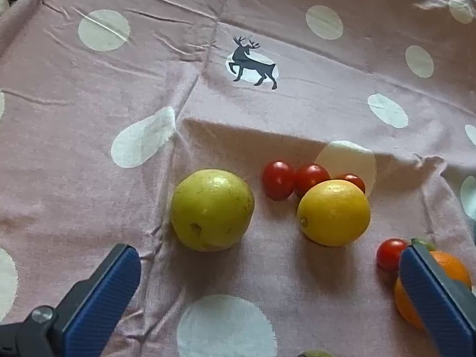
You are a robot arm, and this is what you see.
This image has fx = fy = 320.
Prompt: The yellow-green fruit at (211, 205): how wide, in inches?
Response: 2.0 inches.

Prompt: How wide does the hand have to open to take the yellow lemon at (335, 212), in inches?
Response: 2.1 inches.

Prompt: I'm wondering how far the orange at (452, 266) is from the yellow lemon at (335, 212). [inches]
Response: 3.9 inches.

